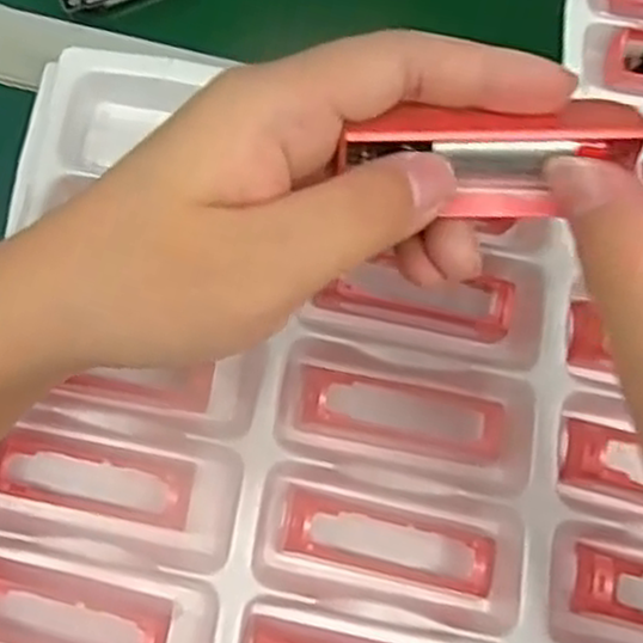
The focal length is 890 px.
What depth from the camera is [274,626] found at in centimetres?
36.5

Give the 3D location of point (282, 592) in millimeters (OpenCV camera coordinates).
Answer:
(-16, 100, 353)

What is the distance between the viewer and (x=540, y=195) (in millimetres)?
249

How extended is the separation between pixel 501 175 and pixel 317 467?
15.8 centimetres

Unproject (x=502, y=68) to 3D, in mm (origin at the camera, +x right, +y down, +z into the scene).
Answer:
(46, -65, 230)

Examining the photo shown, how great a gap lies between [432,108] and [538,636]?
21.7 cm

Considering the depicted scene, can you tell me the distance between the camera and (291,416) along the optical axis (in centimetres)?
38.0

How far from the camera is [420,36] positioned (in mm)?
226

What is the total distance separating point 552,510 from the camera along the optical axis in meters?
0.38

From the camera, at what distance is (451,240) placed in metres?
0.25

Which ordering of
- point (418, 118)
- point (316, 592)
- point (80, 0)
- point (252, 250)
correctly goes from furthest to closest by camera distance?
1. point (80, 0)
2. point (316, 592)
3. point (418, 118)
4. point (252, 250)

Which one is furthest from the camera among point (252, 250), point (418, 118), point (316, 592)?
point (316, 592)

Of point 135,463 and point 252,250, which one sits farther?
point 135,463

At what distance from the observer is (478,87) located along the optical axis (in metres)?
0.23

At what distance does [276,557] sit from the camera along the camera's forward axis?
14.68 inches

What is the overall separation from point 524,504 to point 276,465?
0.10 metres

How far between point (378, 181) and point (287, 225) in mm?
29

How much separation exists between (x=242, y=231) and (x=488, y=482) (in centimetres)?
20.2

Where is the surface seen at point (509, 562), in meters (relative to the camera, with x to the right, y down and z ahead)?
(0.071, 0.092, 0.379)

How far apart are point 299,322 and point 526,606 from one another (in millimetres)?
134

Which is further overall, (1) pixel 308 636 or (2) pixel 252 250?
(1) pixel 308 636

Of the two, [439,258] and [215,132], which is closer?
[215,132]

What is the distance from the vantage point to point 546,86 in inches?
9.31
